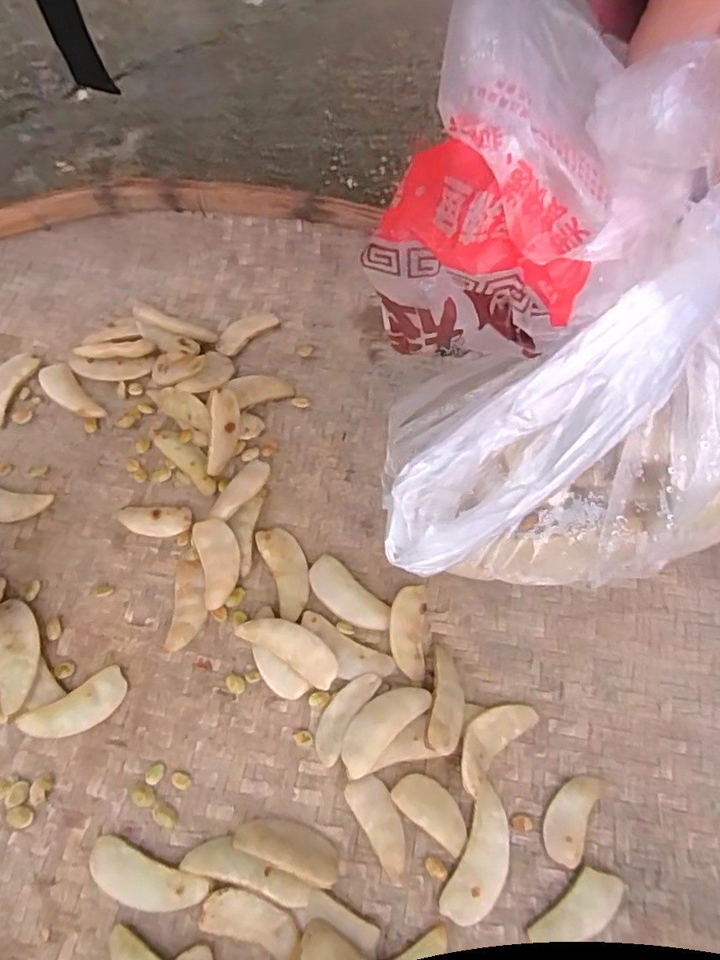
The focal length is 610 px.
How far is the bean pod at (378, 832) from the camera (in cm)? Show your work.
Opposite edges: (349, 782), (398, 879)
Real size: about 6.6 cm
Size in pixels = sqrt((398 - 349)^2 + (879 - 782)^2) = 109 px
Distance = focal length * real size / size in pixels = 610 * 6.6 / 109 = 36.9 cm
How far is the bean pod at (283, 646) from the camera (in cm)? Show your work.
Opposite edges: (239, 625), (330, 686)
Real size: about 7.2 cm
Size in pixels = sqrt((330 - 239)^2 + (686 - 625)^2) = 110 px
Distance = focal length * real size / size in pixels = 610 * 7.2 / 110 = 39.9 cm
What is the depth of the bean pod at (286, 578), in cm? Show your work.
Opposite edges: (266, 529), (296, 621)
Real size: about 6.8 cm
Size in pixels = sqrt((296 - 266)^2 + (621 - 529)^2) = 97 px
Distance = focal length * real size / size in pixels = 610 * 6.8 / 97 = 42.8 cm
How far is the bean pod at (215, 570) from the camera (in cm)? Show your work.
Opposite edges: (206, 519), (224, 603)
Real size: about 6.0 cm
Size in pixels = sqrt((224 - 206)^2 + (603 - 519)^2) = 86 px
Distance = focal length * real size / size in pixels = 610 * 6.0 / 86 = 42.6 cm
